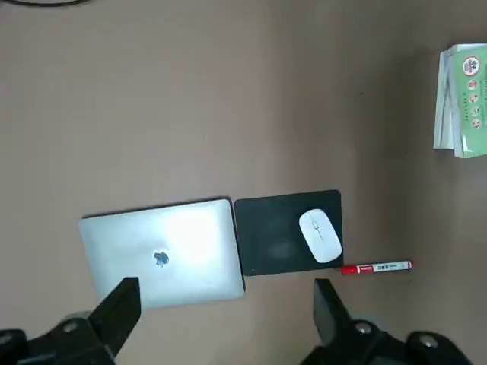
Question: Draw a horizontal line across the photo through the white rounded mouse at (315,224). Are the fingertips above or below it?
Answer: below

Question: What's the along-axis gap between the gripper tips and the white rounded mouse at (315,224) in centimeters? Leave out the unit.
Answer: 40.2

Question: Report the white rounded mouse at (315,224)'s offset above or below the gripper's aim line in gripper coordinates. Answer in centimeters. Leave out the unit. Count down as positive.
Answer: 7.3

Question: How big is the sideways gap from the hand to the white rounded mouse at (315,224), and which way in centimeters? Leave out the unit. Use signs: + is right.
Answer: 13.5

